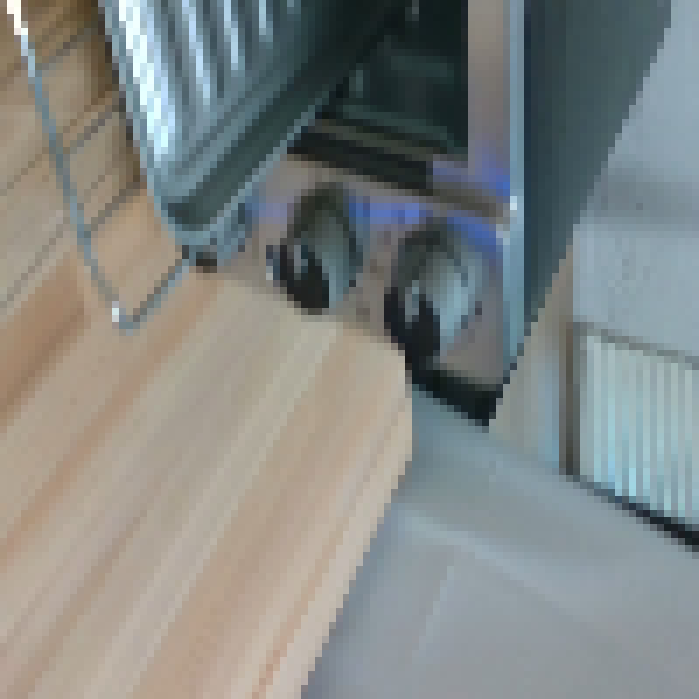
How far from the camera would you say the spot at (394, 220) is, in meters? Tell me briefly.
Somewhere near 0.386 meters.
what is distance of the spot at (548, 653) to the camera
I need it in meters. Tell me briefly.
The spot at (548, 653) sits about 0.783 meters away.
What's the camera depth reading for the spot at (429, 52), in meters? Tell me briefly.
Around 0.413 meters.
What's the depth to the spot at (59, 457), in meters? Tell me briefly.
Maybe 0.452 meters.
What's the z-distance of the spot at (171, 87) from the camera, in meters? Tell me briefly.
0.335 meters or so.
